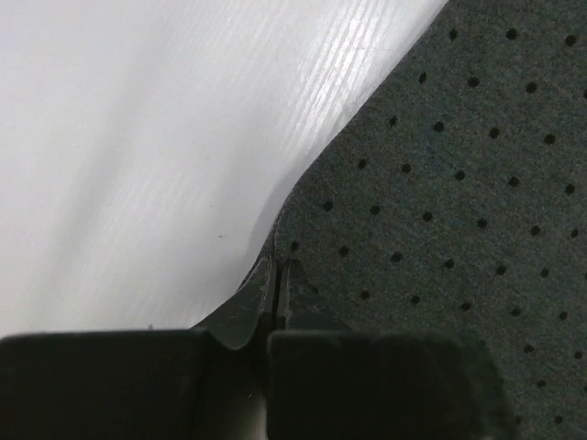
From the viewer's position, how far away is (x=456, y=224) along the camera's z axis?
14.6 cm

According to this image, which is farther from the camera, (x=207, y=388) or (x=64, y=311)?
(x=64, y=311)

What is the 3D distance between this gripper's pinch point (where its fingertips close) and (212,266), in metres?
0.031

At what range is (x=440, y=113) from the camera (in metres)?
0.141

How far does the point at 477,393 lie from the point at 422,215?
0.397ft

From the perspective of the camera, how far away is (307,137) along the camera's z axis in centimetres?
15.2

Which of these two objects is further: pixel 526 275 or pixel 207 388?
pixel 526 275

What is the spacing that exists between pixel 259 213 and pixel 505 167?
0.337 ft

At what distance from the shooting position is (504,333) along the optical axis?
151 millimetres

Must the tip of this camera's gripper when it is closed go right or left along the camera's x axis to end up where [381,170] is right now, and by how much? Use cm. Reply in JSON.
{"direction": "right", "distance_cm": 4.0}

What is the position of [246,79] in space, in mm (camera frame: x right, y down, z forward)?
(-21, -61, 149)

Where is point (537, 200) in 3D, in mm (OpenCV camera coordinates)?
(99, -10, 146)

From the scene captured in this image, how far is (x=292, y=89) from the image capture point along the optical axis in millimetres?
150

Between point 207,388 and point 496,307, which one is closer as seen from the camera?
point 207,388

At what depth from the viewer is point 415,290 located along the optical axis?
14.8 cm

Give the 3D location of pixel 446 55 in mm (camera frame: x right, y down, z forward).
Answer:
(59, -67, 140)

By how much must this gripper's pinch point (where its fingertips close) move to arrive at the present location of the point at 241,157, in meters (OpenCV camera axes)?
(-0.017, -0.045, 0.002)

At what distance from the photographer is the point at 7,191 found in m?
0.148

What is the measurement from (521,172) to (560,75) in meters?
0.041

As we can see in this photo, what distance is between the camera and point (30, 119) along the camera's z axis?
0.478ft

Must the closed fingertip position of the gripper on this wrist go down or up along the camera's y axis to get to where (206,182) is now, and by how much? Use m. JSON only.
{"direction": "up", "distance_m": 0.034}

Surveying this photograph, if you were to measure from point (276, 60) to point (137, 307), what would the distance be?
0.397 ft

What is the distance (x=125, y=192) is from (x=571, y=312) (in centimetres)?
19.7

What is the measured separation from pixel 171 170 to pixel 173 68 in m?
0.042

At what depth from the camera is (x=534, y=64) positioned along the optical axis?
0.460 ft
